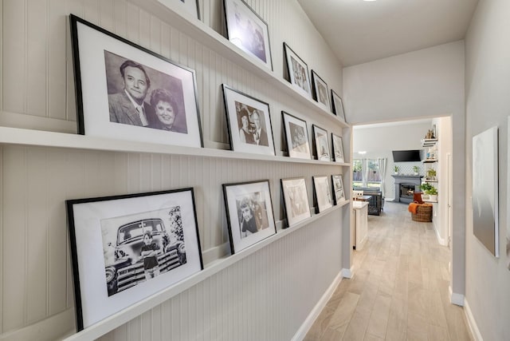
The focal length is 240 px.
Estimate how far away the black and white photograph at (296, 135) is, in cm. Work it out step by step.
Endpoints: (281, 111), (311, 159)
Physical size ≈ 45.3 cm
Apparent size = √((311 - 281)² + (159 - 111)²) = 57 px
Distance = focal length · physical size / apparent size = 240 · 45.3 / 57 = 190.7 cm
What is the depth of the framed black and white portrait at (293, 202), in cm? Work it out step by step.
Endpoints: (292, 178), (299, 222)
Physical size ≈ 35.0 cm
Apparent size = √((299 - 292)² + (222 - 178)²) = 45 px
Distance = focal length · physical size / apparent size = 240 · 35.0 / 45 = 186.7 cm
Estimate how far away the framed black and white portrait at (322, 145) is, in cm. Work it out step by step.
Endpoints: (318, 126), (323, 161)
Physical size ≈ 35.5 cm
Apparent size = √((323 - 318)² + (161 - 126)²) = 35 px
Distance = focal length · physical size / apparent size = 240 · 35.5 / 35 = 243.4 cm
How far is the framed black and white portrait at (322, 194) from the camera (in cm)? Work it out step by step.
Endpoints: (316, 176), (322, 212)
Physical size ≈ 37.5 cm
Apparent size = √((322 - 316)² + (212 - 176)²) = 36 px
Distance = focal length · physical size / apparent size = 240 · 37.5 / 36 = 250.0 cm
